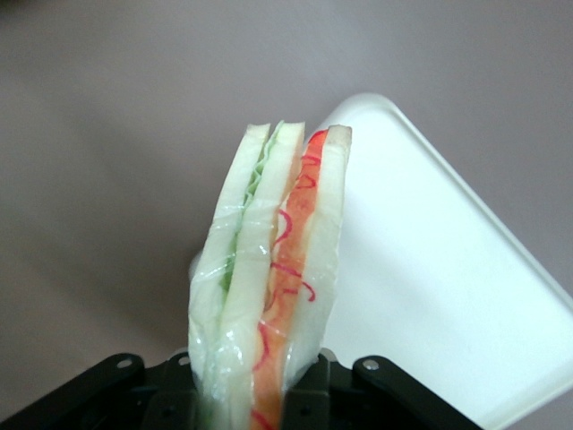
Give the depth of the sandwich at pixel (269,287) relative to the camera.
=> 106 millimetres.
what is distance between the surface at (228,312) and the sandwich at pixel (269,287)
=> 14 millimetres.
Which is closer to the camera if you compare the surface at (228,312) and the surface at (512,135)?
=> The surface at (228,312).
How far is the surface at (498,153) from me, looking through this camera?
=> 312 millimetres.
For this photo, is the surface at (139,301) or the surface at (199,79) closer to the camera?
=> The surface at (199,79).
